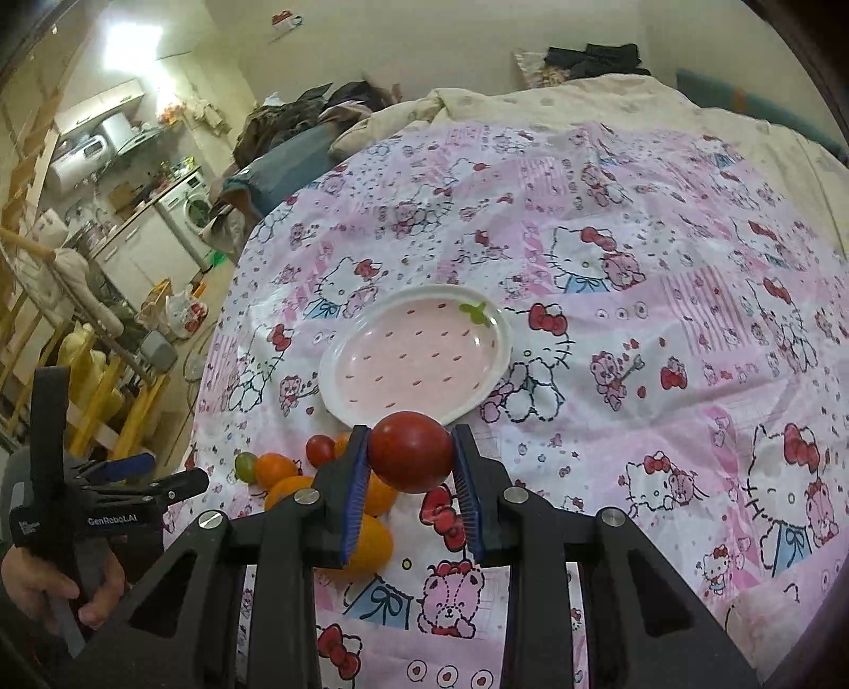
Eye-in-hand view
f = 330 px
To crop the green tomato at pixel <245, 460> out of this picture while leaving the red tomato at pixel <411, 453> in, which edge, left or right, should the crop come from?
Left.
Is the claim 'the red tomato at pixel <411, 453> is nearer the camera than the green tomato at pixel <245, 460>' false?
No.
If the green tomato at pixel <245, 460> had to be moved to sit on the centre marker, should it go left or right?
Right.
